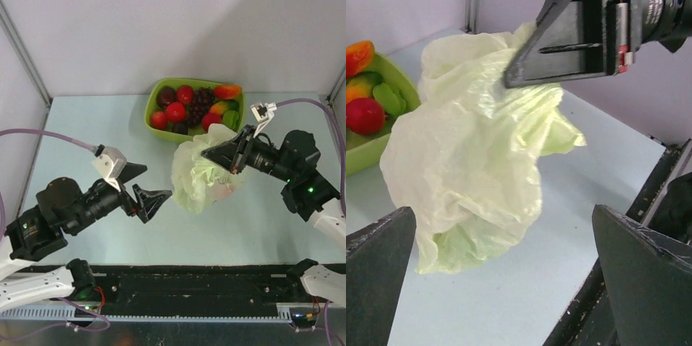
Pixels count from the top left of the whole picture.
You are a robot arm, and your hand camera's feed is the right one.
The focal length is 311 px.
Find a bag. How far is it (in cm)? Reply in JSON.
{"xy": [472, 159], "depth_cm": 23.2}
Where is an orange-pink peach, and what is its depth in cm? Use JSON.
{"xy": [351, 59], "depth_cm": 63.6}
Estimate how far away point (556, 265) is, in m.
0.53
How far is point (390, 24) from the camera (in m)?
0.77
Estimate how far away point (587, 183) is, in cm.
64.2
